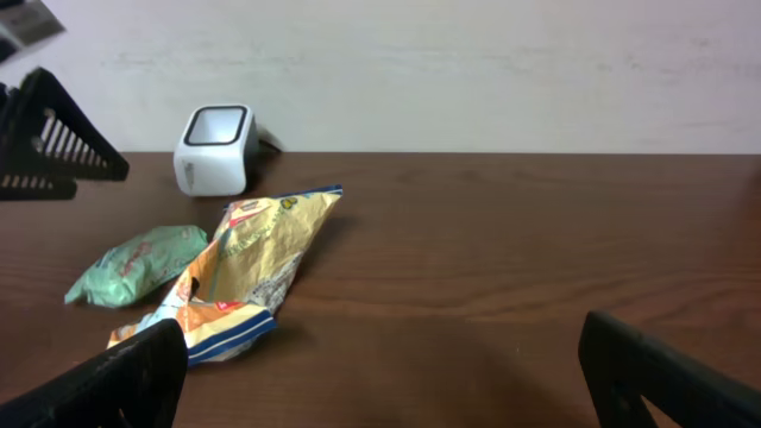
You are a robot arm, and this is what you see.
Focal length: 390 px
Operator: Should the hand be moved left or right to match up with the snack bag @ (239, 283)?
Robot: left
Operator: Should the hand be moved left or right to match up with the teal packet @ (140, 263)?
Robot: left
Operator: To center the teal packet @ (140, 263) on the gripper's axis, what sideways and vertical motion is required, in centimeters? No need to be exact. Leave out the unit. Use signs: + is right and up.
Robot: -21, -11
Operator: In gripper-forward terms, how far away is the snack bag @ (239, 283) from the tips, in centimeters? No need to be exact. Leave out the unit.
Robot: 20
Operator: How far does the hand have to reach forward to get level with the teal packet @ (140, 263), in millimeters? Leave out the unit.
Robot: 209
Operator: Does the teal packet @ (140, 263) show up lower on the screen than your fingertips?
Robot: no
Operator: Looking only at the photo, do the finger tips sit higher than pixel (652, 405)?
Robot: yes
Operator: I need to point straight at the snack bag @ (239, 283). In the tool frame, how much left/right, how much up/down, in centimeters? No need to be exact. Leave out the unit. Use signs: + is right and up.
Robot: -12, -12
